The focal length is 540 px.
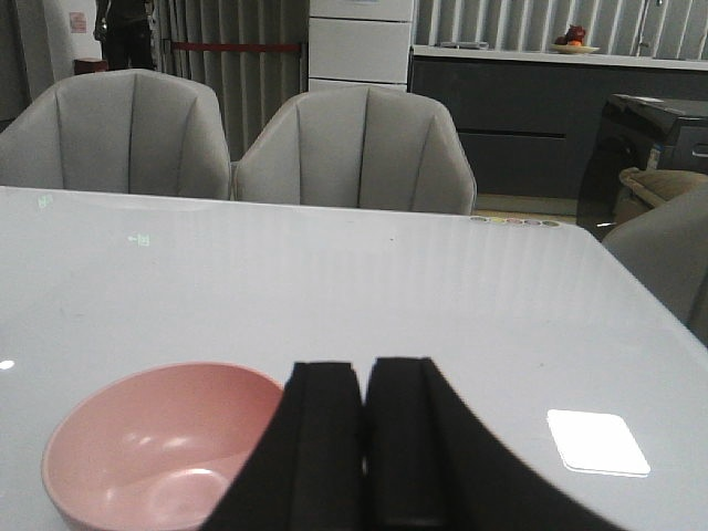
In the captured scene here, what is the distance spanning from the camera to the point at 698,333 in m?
0.714

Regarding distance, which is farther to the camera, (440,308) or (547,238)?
(547,238)

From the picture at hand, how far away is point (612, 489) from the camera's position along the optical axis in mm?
361

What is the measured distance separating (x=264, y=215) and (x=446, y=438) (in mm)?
776

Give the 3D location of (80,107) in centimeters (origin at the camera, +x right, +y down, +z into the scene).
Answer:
(-56.6, -30.3, 114.9)

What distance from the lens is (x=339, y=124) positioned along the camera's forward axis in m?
1.158

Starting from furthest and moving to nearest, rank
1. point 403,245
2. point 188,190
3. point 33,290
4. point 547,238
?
point 188,190
point 547,238
point 403,245
point 33,290

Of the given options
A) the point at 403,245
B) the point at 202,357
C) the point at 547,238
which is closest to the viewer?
the point at 202,357

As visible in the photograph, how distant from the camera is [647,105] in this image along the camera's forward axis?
1783 millimetres

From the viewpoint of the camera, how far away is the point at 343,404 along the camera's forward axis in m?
0.096

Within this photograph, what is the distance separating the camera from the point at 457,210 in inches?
40.96

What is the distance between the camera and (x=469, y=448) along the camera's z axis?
81 millimetres

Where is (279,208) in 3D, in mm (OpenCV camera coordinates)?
(-116, -72, 880)

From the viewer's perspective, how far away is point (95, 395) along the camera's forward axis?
33.7 centimetres

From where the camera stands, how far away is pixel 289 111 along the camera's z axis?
3.727 ft

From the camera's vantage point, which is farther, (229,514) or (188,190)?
(188,190)

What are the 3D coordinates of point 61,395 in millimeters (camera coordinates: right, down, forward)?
(-221, 109, 421)

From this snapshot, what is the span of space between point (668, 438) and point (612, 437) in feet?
0.142

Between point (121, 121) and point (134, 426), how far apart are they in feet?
3.223

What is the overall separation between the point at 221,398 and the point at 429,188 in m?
0.804

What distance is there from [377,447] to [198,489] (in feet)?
0.931

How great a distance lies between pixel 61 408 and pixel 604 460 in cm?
39.3

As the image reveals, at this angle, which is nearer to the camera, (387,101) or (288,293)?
(288,293)
